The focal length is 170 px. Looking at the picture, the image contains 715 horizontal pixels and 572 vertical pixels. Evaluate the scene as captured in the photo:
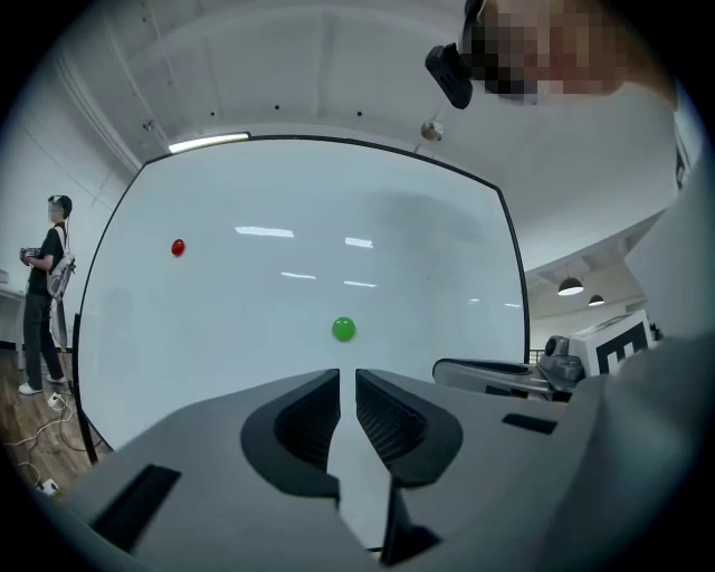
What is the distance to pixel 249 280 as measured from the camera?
219mm

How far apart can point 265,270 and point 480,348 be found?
366mm

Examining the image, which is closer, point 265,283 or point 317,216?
point 265,283

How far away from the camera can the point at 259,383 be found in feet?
0.618

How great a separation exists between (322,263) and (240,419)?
211mm

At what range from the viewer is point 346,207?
0.267 metres

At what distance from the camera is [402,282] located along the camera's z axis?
0.811ft

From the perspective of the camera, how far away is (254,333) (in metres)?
0.203

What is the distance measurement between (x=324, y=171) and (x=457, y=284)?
12.49 inches

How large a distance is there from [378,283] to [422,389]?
17.5cm

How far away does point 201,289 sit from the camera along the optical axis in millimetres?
205

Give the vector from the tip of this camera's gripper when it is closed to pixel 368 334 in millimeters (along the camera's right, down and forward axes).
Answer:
(8, 13, 113)

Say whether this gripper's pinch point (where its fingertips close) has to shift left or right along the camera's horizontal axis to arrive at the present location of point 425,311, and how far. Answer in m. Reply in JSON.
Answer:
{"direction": "right", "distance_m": 0.095}

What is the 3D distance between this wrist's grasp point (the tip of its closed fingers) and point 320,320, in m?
0.124

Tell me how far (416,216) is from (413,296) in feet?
0.486

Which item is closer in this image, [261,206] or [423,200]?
[261,206]

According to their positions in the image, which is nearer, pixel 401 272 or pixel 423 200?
pixel 401 272

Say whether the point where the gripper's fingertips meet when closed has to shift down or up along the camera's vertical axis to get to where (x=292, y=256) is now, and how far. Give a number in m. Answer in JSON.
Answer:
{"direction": "up", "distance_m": 0.097}

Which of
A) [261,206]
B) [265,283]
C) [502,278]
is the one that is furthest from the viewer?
[502,278]

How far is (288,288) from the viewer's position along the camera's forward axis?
224mm

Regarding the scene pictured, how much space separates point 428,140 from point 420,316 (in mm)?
1604

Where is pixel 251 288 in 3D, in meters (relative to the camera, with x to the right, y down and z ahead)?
(-0.148, 0.004, 0.217)

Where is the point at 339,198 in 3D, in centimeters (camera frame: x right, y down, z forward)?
(-3.0, -15.1, 26.9)

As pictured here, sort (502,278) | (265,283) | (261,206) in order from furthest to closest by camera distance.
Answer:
(502,278)
(261,206)
(265,283)

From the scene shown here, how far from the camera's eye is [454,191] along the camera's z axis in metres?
0.316

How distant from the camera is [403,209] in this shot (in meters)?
0.281

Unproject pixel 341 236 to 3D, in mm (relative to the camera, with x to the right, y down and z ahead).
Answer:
(-24, -77, 252)
